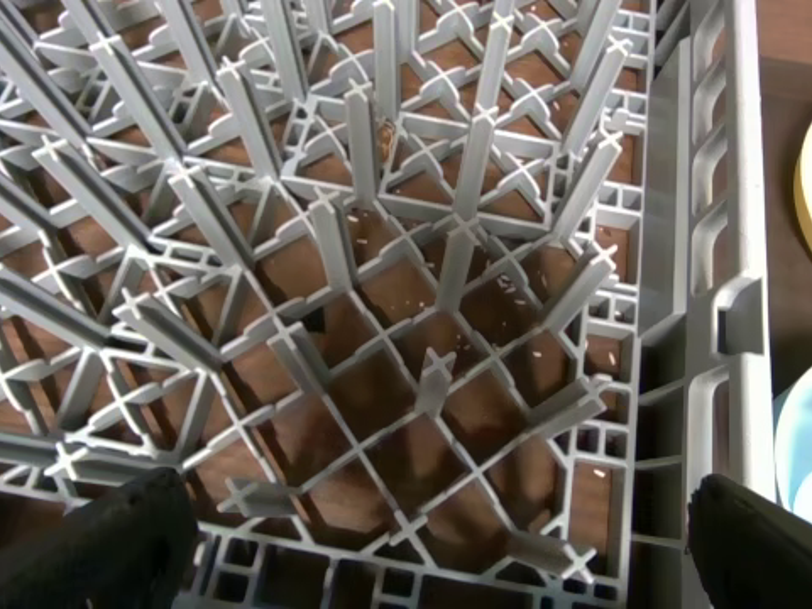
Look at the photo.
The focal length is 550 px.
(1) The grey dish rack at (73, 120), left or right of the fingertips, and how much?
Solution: left by 7.5 inches
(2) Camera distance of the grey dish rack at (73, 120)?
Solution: 11.1 inches
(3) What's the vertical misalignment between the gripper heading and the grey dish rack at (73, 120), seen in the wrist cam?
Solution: up by 1.3 inches
